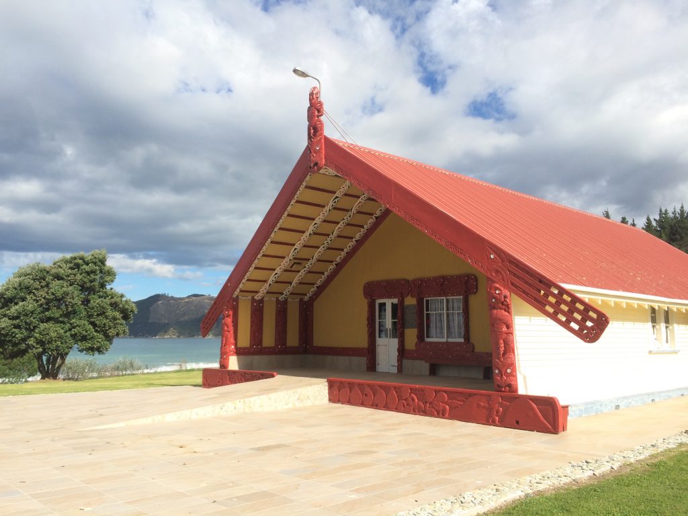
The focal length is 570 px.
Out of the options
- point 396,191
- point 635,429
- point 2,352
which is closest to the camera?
point 635,429

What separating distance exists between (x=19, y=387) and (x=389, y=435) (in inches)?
619

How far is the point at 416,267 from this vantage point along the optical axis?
1560 cm

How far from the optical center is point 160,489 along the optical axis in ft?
18.6

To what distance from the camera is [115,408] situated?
12.0 m

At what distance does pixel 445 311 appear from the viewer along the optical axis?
48.3 ft

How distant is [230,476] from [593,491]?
370 centimetres

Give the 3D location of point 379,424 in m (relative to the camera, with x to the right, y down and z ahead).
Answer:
(0.60, 2.83, 9.59)

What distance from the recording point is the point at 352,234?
16.8 m

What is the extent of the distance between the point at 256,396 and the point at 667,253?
619 inches

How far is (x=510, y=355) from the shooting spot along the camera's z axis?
936cm

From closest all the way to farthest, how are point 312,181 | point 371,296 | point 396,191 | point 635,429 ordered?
point 635,429 < point 396,191 < point 312,181 < point 371,296

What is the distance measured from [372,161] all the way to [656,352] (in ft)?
26.8

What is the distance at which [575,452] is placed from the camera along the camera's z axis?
718cm

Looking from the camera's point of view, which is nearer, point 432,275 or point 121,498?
point 121,498

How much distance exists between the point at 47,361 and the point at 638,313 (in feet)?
77.6

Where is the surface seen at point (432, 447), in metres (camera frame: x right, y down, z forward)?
(1.20, 2.57, 7.65)

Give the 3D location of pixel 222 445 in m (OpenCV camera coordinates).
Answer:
(-1.73, 2.67, 8.07)

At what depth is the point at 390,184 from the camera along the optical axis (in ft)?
37.9

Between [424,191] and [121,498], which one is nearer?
[121,498]

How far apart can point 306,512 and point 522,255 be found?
668 cm

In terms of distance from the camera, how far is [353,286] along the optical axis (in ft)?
57.1

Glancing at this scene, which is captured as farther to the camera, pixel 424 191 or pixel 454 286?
pixel 454 286
